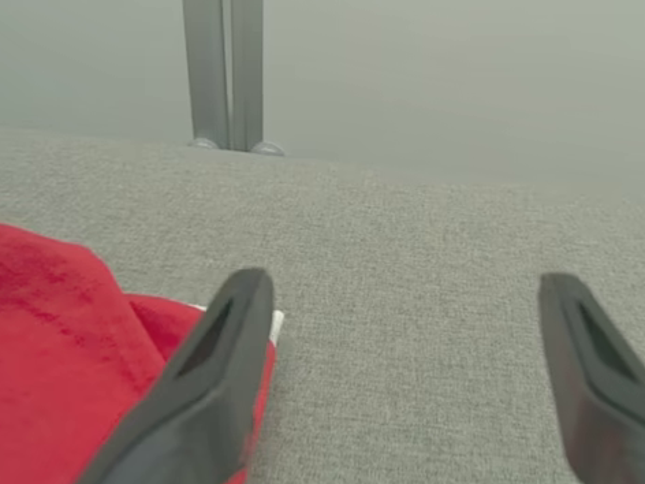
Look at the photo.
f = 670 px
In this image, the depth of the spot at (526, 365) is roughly 26.6 cm.
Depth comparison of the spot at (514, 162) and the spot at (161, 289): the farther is the spot at (514, 162).
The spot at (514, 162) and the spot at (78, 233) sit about 51.6 cm from each other.
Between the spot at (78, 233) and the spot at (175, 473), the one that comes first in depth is the spot at (175, 473).
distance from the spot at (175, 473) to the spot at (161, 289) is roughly 22.2 cm
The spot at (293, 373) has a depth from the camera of 25.5 cm.
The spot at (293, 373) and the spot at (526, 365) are 9.4 cm apart.
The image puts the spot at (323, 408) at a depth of 24.2 cm.
